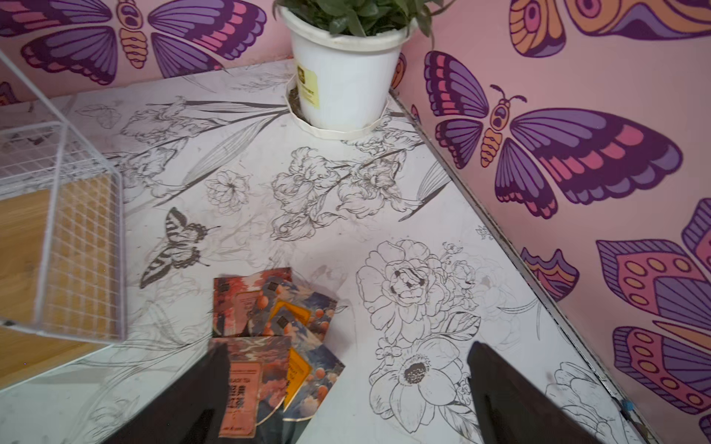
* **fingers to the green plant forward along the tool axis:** 21 cm
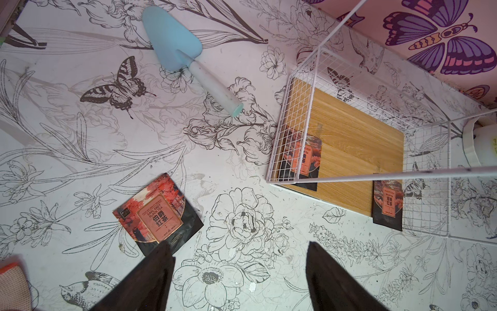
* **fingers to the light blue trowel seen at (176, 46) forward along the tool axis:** 25 cm
